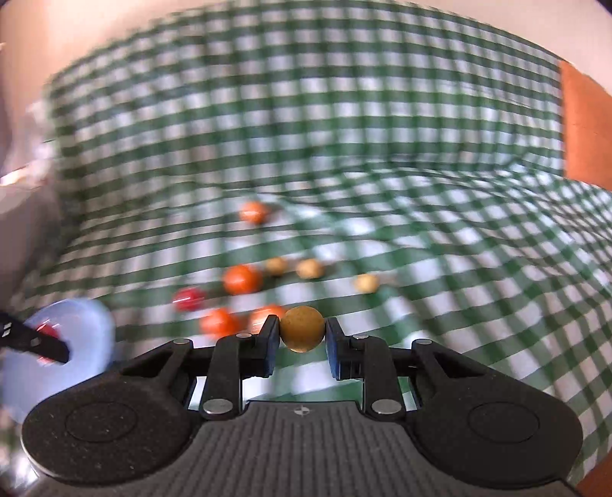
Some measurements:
(1) Looking at this photo, what's the depth of the surface at (467, 301)? Tell me briefly.
Solution: Depth: 30.8 cm.
(2) Compare the depth of the surface at (495, 171) and the surface at (534, 312); which is closer to the camera? Answer in a sentence.
Solution: The closer one is the surface at (534, 312).
(3) Please tell me the depth of the surface at (408, 356) as seen from the camera. Tell me briefly.
Solution: About 8.8 cm.
(4) How far is the surface at (424, 117) from where the picture was taken? Answer in a sentence.
Solution: It's 52.4 cm away.
(5) Check which of the surface at (219, 367) and the surface at (154, 38) is farther from the camera. Tell me briefly.
Solution: Probably the surface at (154, 38).
(6) How far from the surface at (408, 356) is the surface at (495, 171)? Answer in a sentence.
Solution: They're about 72.9 cm apart.
